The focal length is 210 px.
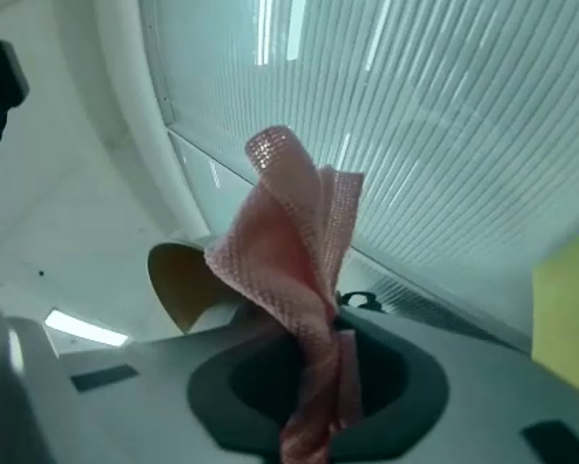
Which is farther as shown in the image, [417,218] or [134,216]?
[134,216]

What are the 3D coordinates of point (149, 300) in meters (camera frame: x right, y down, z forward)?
(-2.171, 1.090, 2.961)

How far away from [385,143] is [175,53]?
87.7cm

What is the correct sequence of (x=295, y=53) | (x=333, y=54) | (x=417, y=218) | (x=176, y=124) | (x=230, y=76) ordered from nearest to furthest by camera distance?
(x=333, y=54), (x=295, y=53), (x=417, y=218), (x=230, y=76), (x=176, y=124)

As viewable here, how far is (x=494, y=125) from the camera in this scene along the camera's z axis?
21.4 cm

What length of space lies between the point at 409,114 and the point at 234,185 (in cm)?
79.8

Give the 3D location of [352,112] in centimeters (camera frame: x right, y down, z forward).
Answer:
(12.8, -25.1, 37.7)

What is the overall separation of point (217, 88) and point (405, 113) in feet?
1.98

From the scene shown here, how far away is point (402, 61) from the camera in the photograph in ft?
0.81

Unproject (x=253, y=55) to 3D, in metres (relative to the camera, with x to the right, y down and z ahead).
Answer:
(-0.108, -0.441, 0.422)

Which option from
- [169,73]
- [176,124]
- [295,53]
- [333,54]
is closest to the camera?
[333,54]

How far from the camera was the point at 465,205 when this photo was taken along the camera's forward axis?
1.139 ft

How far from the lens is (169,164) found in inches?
56.47

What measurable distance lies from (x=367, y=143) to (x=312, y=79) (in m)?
0.19

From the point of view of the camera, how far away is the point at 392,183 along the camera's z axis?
1.432 feet

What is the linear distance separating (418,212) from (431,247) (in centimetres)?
12.5

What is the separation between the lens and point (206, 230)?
201.3 cm

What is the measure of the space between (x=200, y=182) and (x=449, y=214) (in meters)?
1.30

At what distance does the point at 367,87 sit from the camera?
0.32 meters

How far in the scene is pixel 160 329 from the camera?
10.393 feet

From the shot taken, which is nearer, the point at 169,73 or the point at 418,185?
the point at 418,185

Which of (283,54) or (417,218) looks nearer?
(283,54)

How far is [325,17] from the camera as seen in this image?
0.26m
